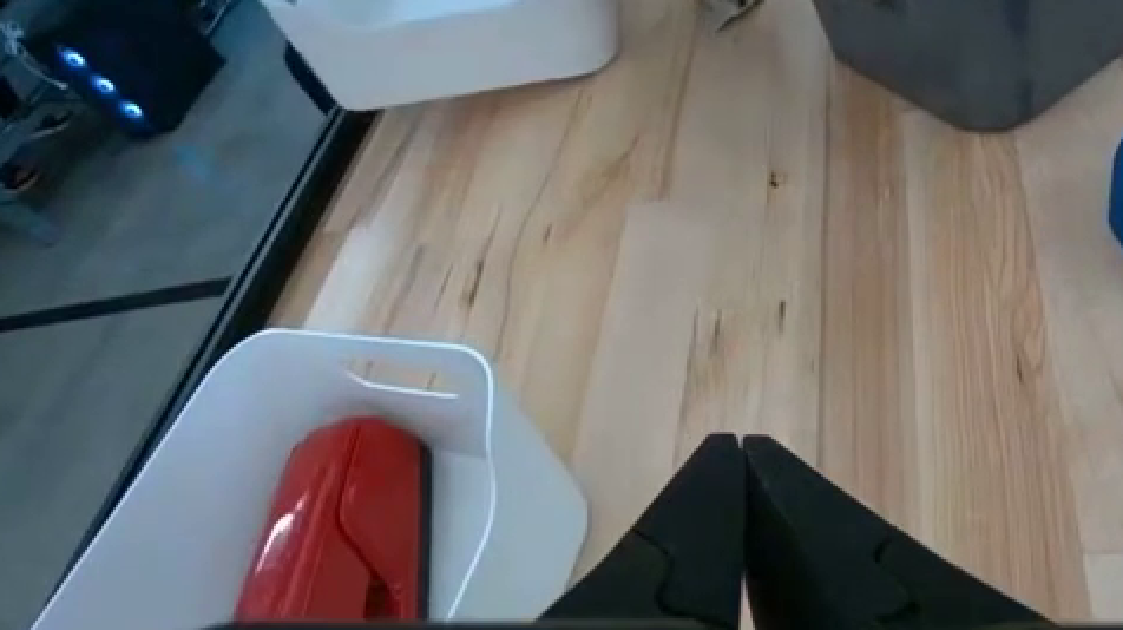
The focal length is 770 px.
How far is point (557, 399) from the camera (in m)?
0.32
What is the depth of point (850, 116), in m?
0.35
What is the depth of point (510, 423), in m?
0.24
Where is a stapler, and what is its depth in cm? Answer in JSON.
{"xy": [340, 558], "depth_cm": 25.7}
